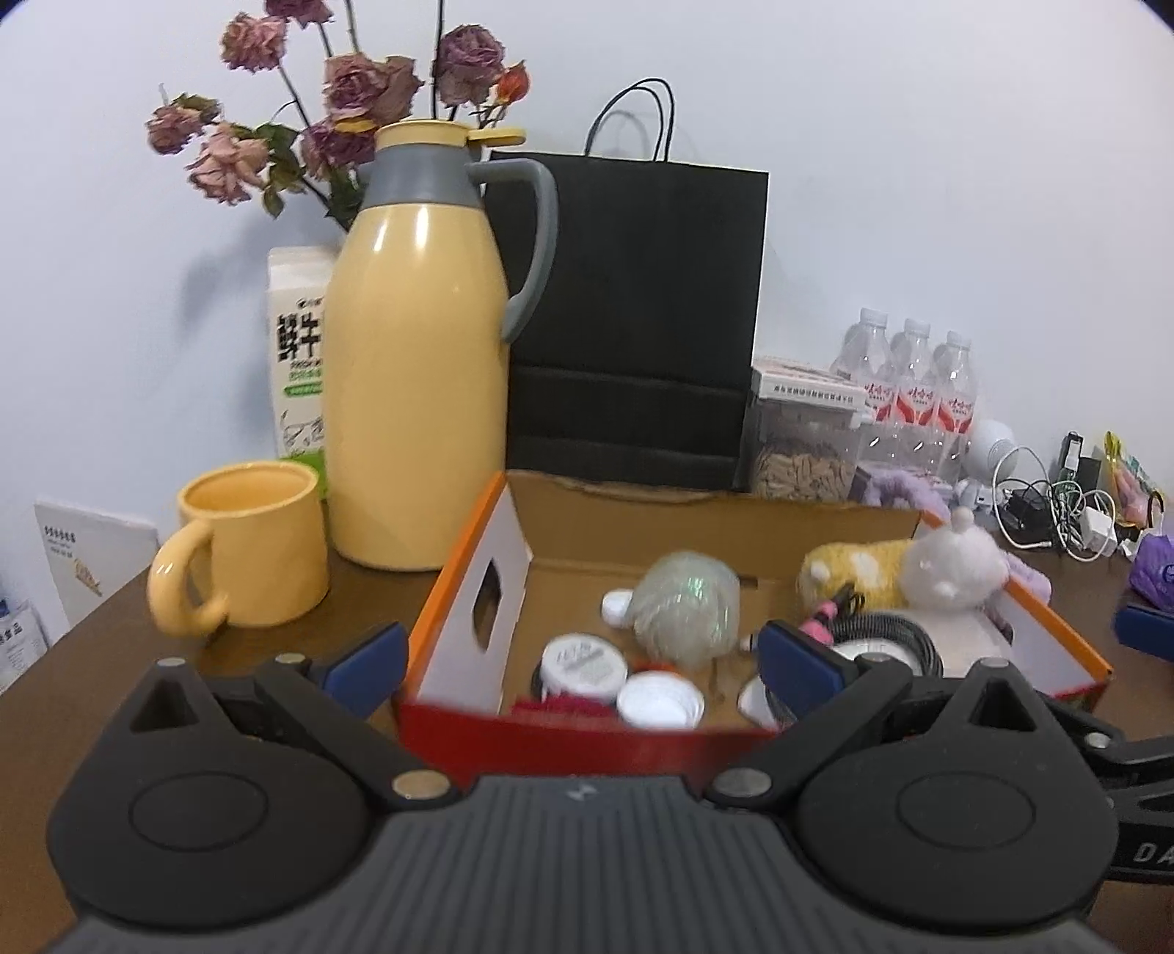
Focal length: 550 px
**Question:** If the yellow mug is to end up where the yellow-and-white plush toy is now, must it go left or right in the camera view?
**Answer:** Right

**Question:** Is it a mistake to try to cover the round white tin seen at (585,658) with a cloth cut exactly to the outline of the yellow mug?
**Answer:** No

**Question:** If the camera swivels sideways, in which direction, right or left, does the milk carton seen at (296,352) get centred before it is lost?
**Answer:** Left

**Question:** Claim one: the tall yellow thermos jug is longer than the round white tin seen at (585,658). Claim two: the tall yellow thermos jug is shorter than the round white tin seen at (585,658). Which one can be accepted, claim one or claim two?
**Answer:** Claim one

**Question:** If a printed copy of the photo were rotated by 180 degrees twice, where would the yellow mug be, left or right?
**Answer:** Left

**Question:** If the yellow-and-white plush toy were pushed to the left in the image, would it end up nearer the photo's centre?
**Answer:** Yes

